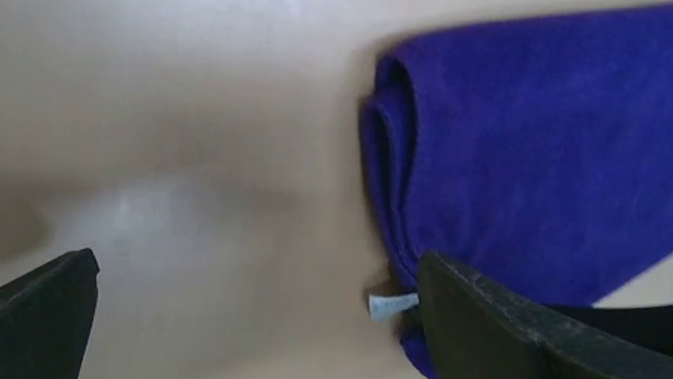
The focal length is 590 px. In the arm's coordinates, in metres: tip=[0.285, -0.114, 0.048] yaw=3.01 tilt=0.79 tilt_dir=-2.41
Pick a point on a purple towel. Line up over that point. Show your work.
Purple towel: at (551, 151)
Going straight down, the gripper lands at: (189, 217)
Offset right in the picture: about 0.172 m
Offset up in the picture: about -0.002 m
Picture right, in the arm's axes = (cos(yaw), sin(yaw)) = (cos(3.01), sin(3.01)) = (-0.991, 0.131)
Picture up, in the arm's axes = (-sin(yaw), cos(yaw)) = (-0.131, -0.991)
Move = offset right * picture right + offset up * picture up = 0.172 * (-0.991, 0.131) + (-0.002) * (-0.131, -0.991) = (-0.170, 0.025) m
Goal = tip + move = (0.285, -0.114) + (-0.170, 0.025) = (0.115, -0.089) m
Distance to move = sqrt((-0.170)^2 + 0.025^2) = 0.172 m
Lined up to begin with (within 0.02 m)? 0.172 >= 0.02, so no
